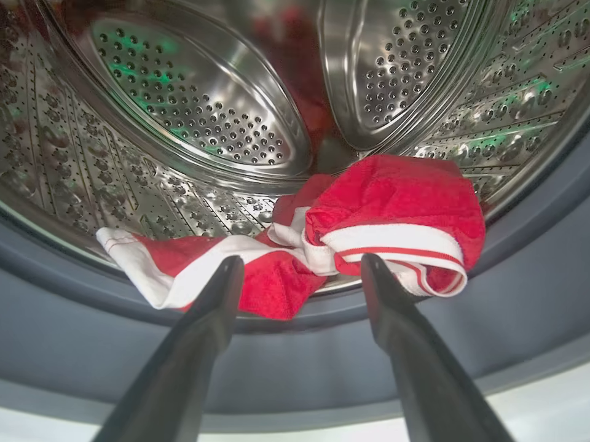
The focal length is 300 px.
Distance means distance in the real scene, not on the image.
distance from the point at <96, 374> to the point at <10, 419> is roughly 4.0 cm
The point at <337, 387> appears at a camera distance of 17.7 cm.
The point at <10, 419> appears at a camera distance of 14.0 cm.
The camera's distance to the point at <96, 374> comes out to 17.0 cm.
